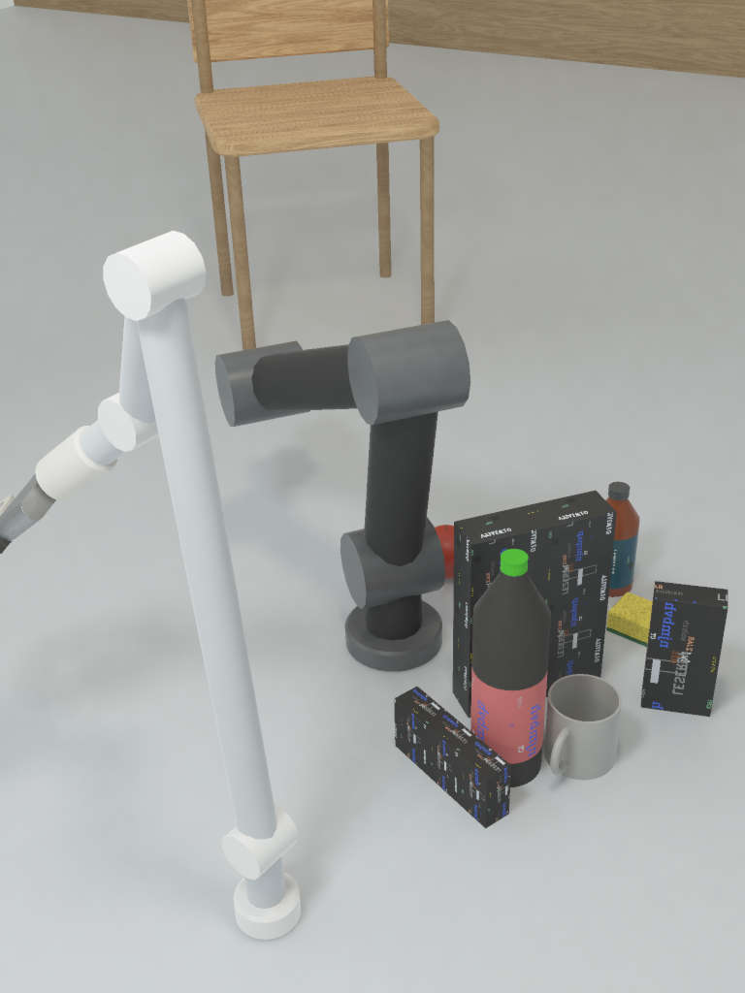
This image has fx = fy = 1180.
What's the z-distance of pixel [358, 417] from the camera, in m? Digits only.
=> 2.24
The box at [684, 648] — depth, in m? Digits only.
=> 1.48
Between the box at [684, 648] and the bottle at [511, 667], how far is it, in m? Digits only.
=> 0.27
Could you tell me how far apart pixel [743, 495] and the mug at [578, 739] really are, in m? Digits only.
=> 0.74
